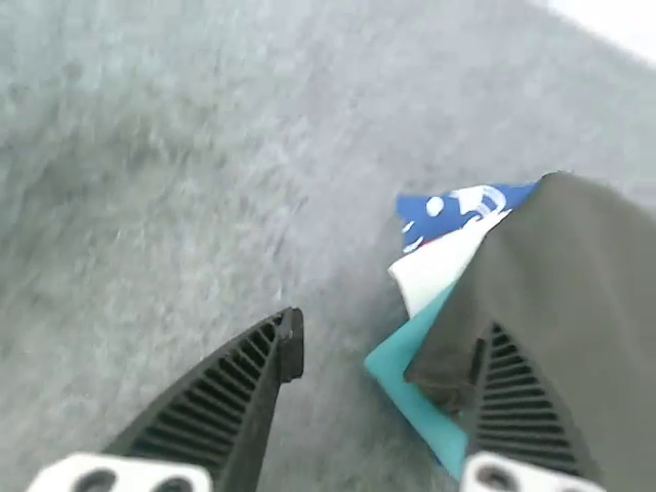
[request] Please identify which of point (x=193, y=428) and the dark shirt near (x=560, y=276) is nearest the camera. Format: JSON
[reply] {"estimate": "point (x=193, y=428)"}
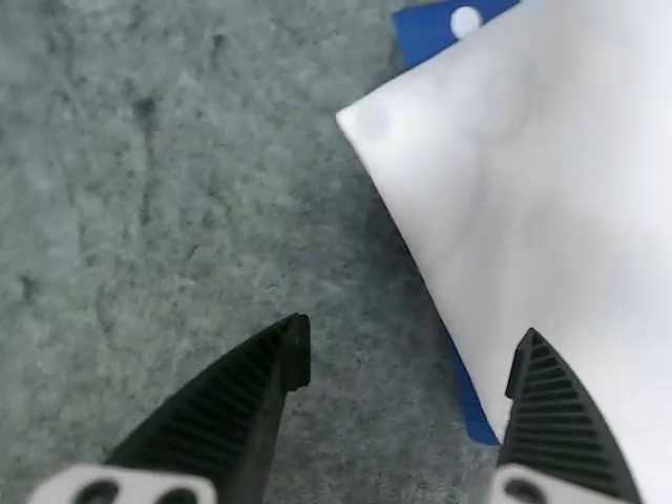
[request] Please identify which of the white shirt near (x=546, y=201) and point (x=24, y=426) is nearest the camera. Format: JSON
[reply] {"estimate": "white shirt near (x=546, y=201)"}
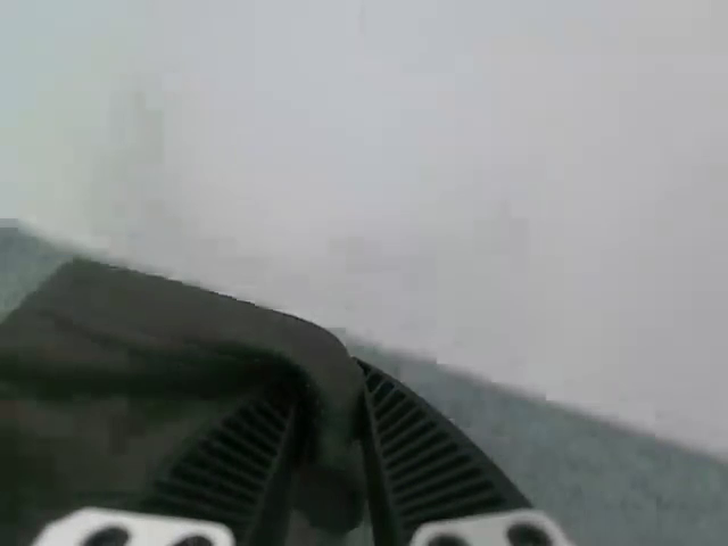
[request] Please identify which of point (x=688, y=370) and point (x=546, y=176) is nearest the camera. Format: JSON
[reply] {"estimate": "point (x=546, y=176)"}
